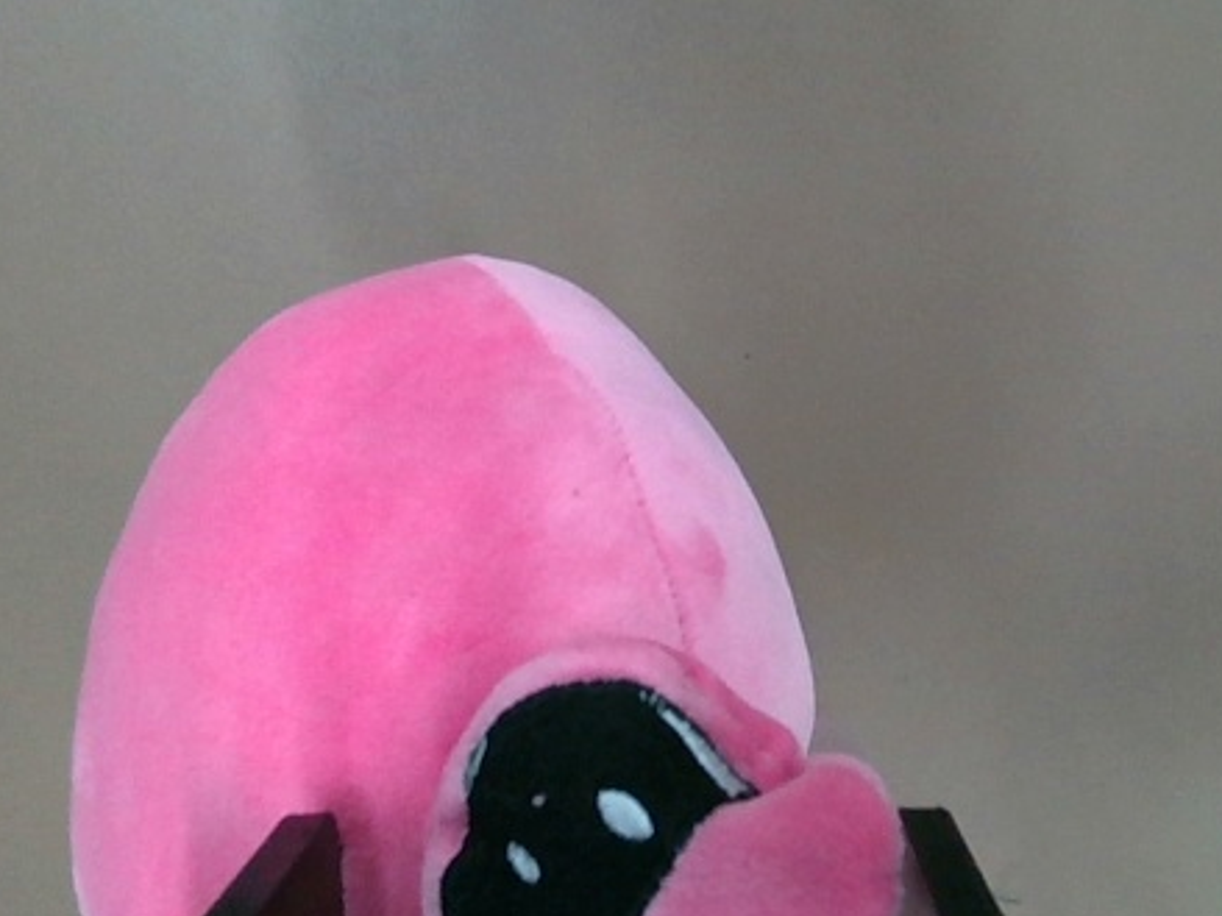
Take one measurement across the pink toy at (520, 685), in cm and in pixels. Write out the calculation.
Physical span ~ 11.7 cm
Endpoints: (77, 884), (781, 568)
Apparent span = sqrt((781 - 77)**2 + (884 - 568)**2) = 772 px
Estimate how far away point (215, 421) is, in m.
0.167
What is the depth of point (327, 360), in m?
0.164
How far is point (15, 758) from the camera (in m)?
0.508
